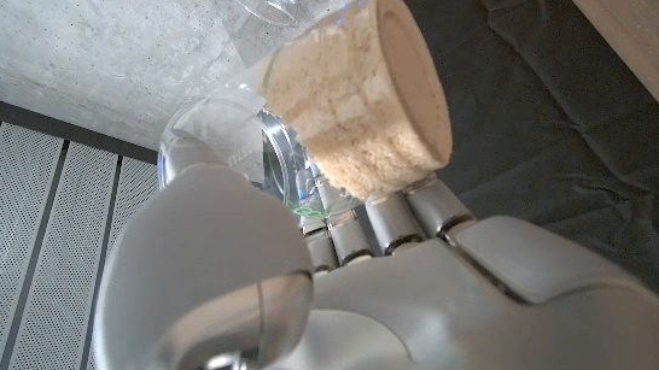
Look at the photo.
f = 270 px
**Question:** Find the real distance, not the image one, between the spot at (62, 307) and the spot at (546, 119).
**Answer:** 1492mm

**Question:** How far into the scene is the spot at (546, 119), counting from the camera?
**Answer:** 468mm

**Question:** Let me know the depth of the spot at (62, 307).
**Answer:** 911mm

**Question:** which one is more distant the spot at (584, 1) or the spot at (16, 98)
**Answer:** the spot at (16, 98)

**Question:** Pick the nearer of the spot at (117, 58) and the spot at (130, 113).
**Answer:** the spot at (117, 58)

